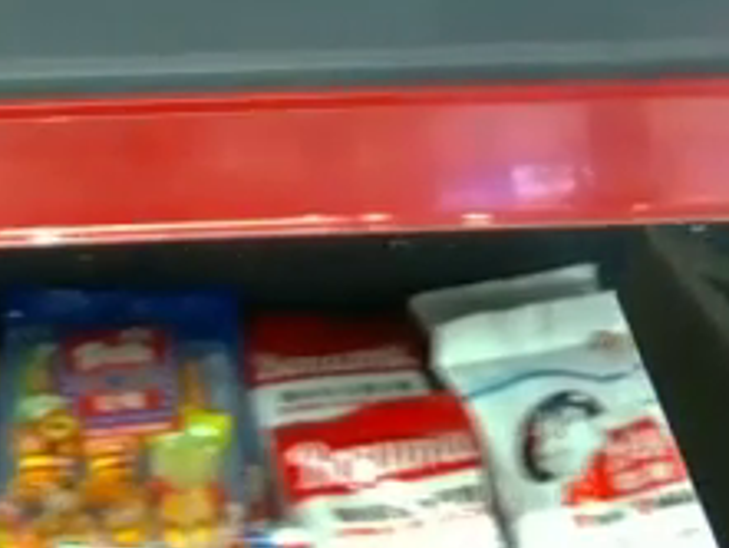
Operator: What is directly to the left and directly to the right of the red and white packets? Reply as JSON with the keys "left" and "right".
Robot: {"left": "blue package with colorful contents or pictures", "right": "white package with a red patch and a dark round logo"}
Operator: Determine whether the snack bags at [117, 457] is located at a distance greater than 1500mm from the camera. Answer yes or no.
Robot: No.
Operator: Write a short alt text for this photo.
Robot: Blurry view of colorful packages below a red strip
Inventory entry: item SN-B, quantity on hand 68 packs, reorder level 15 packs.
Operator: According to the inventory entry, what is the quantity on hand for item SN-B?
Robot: 68 packs
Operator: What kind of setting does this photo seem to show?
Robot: It looks like a dark shelf or display holding packaged goods, with a red strip across the front above them.
